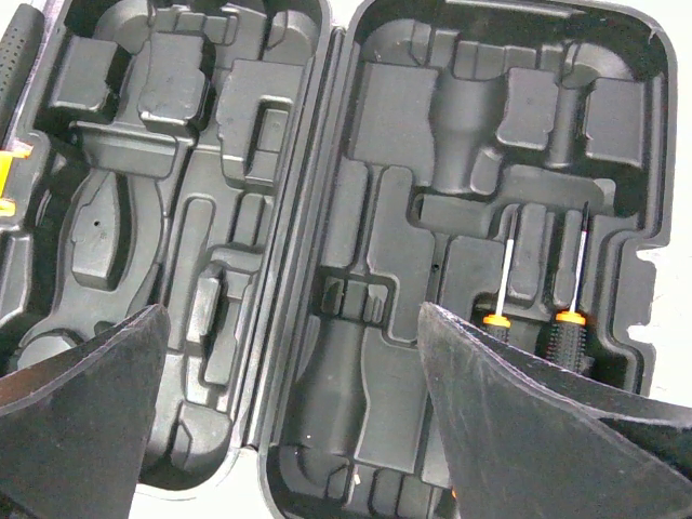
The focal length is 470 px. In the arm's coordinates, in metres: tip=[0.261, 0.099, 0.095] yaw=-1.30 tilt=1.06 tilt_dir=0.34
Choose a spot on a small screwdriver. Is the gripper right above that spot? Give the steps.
Small screwdriver: pixel (563, 354)
Where the gripper would land: (311, 322)
Offset right in the picture ≈ 0.105 m
Offset up in the picture ≈ -0.014 m
Picture right, in the arm's axes = (cos(yaw), sin(yaw)) = (cos(-1.30), sin(-1.30)) = (0.267, -0.964)
Picture up, in the arm's axes = (-sin(yaw), cos(yaw)) = (0.964, 0.267)
Move = offset right * picture right + offset up * picture up = 0.105 * (0.267, -0.964) + (-0.014) * (0.964, 0.267) = (0.015, -0.105) m
Goal = tip + move = (0.261, 0.099) + (0.015, -0.105) = (0.276, -0.006) m
Length of the move = sqrt(0.015^2 + (-0.105)^2) = 0.106 m
Lined up (within 0.02 m)? 0.106 >= 0.02, so no
